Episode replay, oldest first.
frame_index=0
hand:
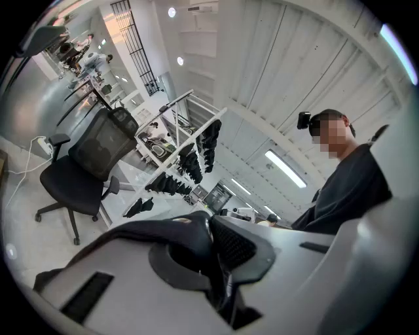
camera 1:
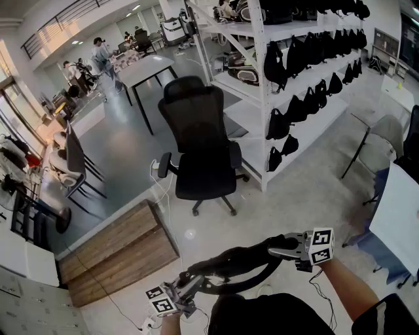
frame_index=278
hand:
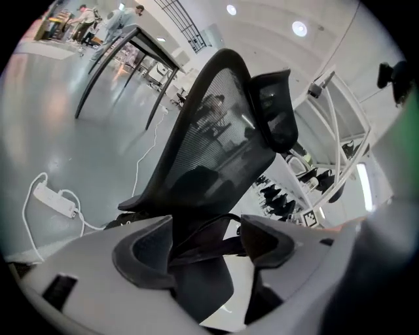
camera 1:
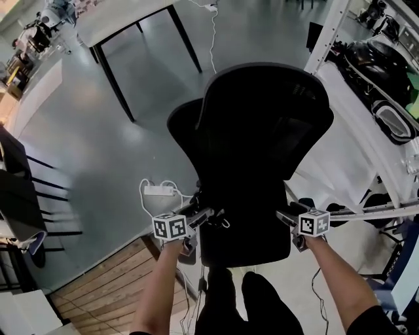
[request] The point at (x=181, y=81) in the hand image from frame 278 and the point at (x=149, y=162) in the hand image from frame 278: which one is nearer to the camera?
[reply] The point at (x=149, y=162) in the hand image from frame 278
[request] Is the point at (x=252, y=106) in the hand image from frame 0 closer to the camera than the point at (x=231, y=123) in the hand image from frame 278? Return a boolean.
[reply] False
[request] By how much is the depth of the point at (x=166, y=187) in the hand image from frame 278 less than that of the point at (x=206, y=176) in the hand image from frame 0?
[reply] 16.5 feet
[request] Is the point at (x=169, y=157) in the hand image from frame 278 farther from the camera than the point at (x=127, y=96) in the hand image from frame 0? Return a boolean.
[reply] False
